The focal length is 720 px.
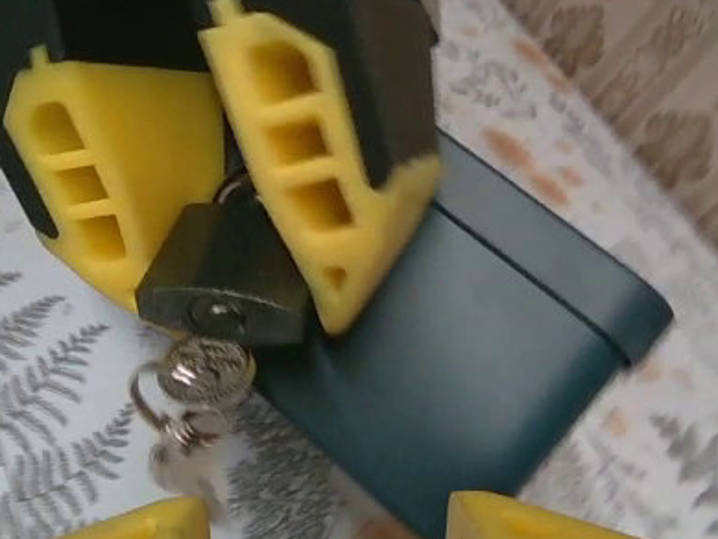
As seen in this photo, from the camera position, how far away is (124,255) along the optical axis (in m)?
0.14

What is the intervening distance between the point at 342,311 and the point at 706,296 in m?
0.45

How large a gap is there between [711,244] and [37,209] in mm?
546

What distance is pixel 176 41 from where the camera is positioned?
0.485 feet

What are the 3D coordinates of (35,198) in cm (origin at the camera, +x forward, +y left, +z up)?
(13.4, 6.2, 1.4)

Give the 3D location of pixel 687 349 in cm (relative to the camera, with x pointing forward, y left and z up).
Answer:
(45.1, -20.0, -4.9)

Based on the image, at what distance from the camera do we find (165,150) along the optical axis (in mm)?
142

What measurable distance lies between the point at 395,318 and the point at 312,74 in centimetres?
6.6

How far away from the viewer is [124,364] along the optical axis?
0.853ft

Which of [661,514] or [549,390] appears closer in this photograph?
[549,390]

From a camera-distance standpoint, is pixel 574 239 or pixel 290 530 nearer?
pixel 574 239

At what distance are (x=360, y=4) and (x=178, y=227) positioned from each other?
0.06 m

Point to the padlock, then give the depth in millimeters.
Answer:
[224,283], 128 millimeters

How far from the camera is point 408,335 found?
16.0 cm

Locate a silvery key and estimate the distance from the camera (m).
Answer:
(202,366), 0.134 m

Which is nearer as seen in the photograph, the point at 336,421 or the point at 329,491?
the point at 336,421

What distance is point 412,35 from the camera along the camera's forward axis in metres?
0.14

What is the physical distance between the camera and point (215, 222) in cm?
14.1

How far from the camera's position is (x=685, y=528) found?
1.141 feet
